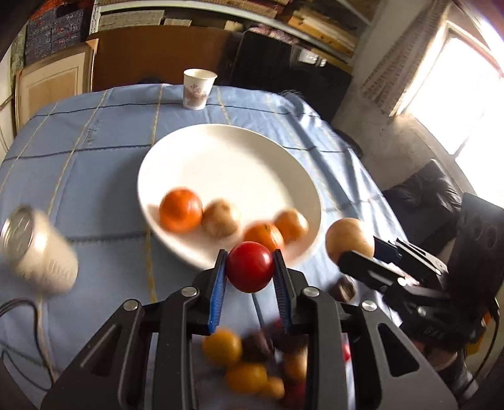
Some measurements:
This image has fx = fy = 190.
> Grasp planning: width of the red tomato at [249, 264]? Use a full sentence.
The estimated width of the red tomato at [249, 264] is 2.7 cm.
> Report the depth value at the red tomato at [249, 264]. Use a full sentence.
In this image, the depth of the red tomato at [249, 264] is roughly 10.2 cm.
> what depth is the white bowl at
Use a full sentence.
From the viewpoint of this photo, the white bowl is 30.7 cm away.
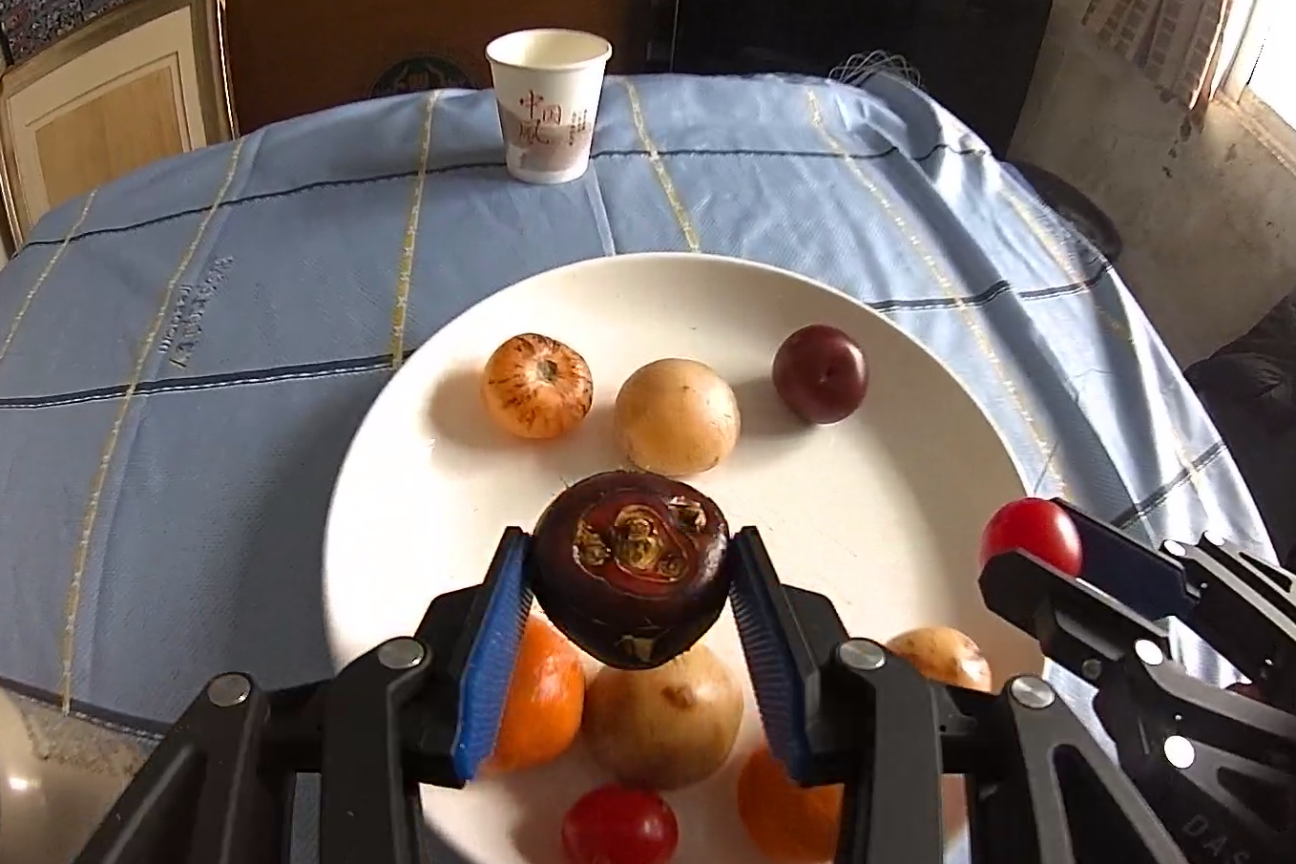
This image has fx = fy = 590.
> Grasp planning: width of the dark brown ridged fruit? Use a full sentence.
The estimated width of the dark brown ridged fruit is 3.9 cm.
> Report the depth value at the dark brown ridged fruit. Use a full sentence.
In this image, the depth of the dark brown ridged fruit is roughly 11.1 cm.
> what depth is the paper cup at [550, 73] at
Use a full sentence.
From the viewpoint of this photo, the paper cup at [550, 73] is 28.2 cm away.
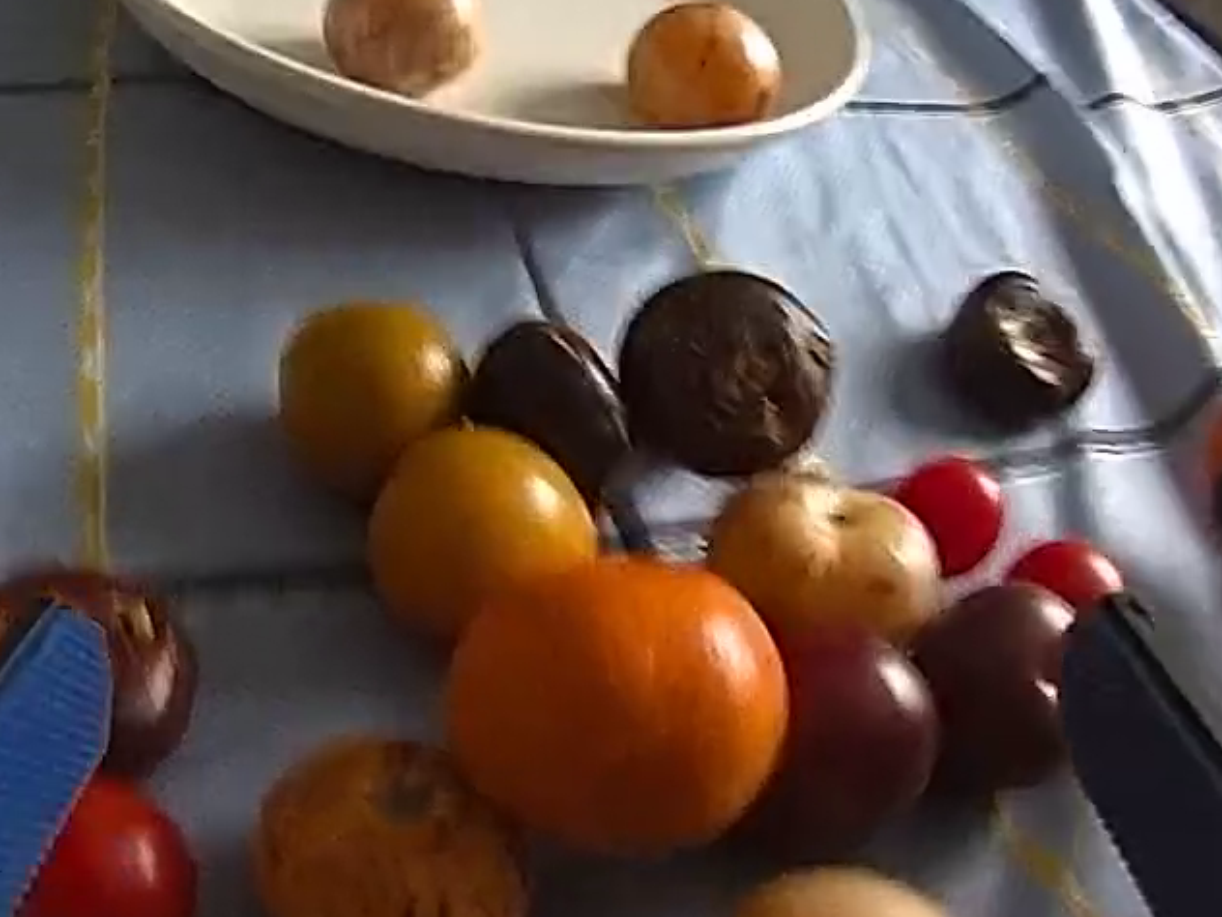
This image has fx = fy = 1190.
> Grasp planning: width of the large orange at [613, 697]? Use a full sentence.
The estimated width of the large orange at [613, 697] is 4.6 cm.
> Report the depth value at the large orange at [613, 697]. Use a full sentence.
In this image, the depth of the large orange at [613, 697] is roughly 14.4 cm.
